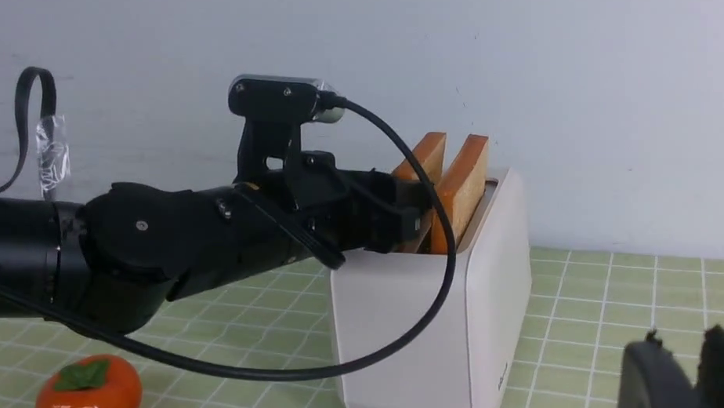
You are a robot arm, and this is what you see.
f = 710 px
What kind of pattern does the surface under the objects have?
A green grid of light lines
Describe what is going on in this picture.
A black robot arm with a cable looping from it reaches toward a white toaster that has two slices of bread sticking out of the top. A red, tomato-like item with a green top sits at the lower left. Behind everything is a plain, pale wall.
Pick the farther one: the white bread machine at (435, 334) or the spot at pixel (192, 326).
The spot at pixel (192, 326) is the more distant one.
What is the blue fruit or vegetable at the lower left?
The round item at the lower left is red rather than blue, and it looks like a tomato with a green top.
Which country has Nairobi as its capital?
Nairobi is the capital of Kenya.
